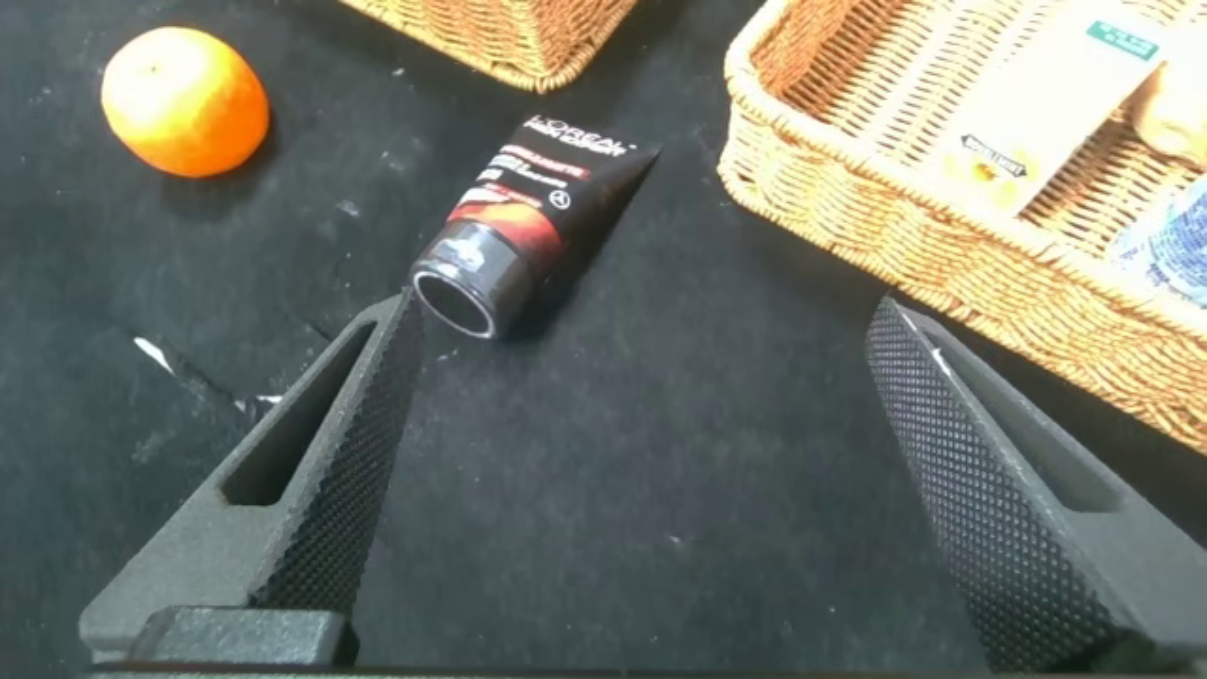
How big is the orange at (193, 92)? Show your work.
Real span ≈ 7.3 cm
Endpoints: (139, 156), (231, 48)
Span in the image = √((231 − 139)² + (156 − 48)²) = 142 px
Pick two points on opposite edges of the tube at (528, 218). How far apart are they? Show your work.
Real span ≈ 5.3 cm
Endpoints: (477, 180), (571, 250)
Span in the image = √((571 − 477)² + (250 − 180)²) = 117 px
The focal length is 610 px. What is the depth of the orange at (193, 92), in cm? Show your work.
Depth = focal length × real span / span in the image = 610 × 7.3 / 142 = 31.4 cm
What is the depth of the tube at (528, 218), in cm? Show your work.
Depth = focal length × real span / span in the image = 610 × 5.3 / 117 = 27.6 cm
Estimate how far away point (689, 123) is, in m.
0.310
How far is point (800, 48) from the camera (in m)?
0.281
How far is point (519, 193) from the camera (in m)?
0.271
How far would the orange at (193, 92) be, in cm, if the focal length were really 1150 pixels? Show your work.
Depth = focal length × real span / span in the image = 1150 × 7.3 / 142 = 59.1 cm
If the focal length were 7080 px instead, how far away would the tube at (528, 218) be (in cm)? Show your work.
Depth = focal length × real span / span in the image = 7080 × 5.3 / 117 = 320.7 cm
